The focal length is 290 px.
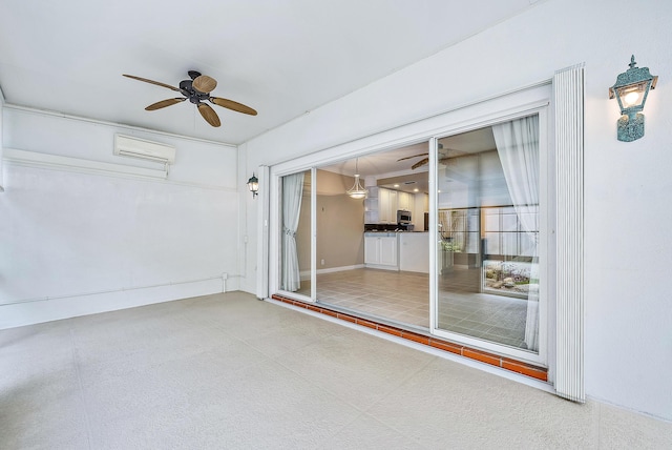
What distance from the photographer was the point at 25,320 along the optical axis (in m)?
3.72

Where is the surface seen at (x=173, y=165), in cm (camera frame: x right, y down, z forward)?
(-284, -104, 500)

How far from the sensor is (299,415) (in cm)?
183

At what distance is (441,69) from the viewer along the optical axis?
272cm

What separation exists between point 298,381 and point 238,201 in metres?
4.25

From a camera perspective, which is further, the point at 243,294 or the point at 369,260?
the point at 369,260

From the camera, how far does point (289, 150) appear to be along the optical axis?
4.49 m

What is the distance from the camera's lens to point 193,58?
9.27ft

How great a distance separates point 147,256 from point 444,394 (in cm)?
476

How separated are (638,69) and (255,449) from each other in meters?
3.20

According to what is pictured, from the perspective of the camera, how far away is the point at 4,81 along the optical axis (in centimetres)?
317

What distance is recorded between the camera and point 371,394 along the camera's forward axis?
6.71 feet

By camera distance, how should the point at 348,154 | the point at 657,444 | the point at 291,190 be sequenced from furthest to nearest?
the point at 291,190 > the point at 348,154 > the point at 657,444

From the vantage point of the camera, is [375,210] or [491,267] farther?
[375,210]

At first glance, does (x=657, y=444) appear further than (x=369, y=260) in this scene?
No

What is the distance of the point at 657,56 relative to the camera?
1.76 meters

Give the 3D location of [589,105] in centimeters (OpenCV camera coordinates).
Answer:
(175, -82, 196)

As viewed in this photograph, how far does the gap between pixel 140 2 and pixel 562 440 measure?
13.0 ft

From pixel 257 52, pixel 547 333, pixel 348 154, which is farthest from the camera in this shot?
pixel 348 154

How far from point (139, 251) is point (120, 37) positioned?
3.23m

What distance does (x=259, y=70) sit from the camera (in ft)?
10.1

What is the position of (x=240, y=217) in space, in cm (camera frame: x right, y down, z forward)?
(-191, -16, 572)

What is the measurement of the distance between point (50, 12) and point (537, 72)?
3.77 meters
